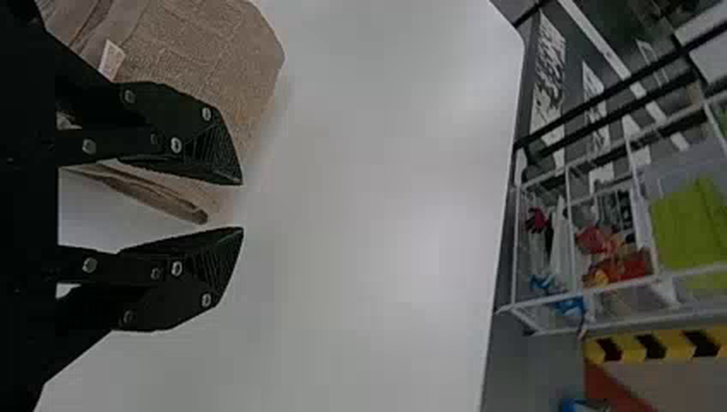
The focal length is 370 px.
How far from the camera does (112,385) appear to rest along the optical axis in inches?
8.41

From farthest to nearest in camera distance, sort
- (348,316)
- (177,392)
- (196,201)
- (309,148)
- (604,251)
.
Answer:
1. (604,251)
2. (309,148)
3. (348,316)
4. (196,201)
5. (177,392)

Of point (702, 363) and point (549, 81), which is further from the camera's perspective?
point (549, 81)

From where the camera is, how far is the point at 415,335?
1.155 ft

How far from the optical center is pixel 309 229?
0.33 metres

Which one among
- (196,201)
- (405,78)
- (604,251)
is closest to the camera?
(196,201)

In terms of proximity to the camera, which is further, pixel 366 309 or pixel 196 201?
pixel 366 309

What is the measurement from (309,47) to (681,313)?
166.7 centimetres

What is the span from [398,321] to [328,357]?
0.264ft

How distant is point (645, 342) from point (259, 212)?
2147 millimetres

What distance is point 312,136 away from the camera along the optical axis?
37.3cm

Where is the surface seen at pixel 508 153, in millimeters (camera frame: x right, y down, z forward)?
(221, -81, 590)

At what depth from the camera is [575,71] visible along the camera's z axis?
376.7cm

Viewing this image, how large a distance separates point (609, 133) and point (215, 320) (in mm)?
4329

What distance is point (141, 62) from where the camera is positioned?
0.27 m

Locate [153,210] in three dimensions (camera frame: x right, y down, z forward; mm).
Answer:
(-153, 4, 262)

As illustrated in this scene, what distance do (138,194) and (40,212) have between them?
182mm

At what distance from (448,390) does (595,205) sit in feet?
6.96

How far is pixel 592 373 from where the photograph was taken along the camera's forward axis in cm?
197.4

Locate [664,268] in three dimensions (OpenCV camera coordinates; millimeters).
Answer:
(1008, 219, 1258)

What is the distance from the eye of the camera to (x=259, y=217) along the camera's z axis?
12.09 inches

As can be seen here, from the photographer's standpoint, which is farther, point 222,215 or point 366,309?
point 366,309

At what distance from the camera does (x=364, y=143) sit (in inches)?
16.20
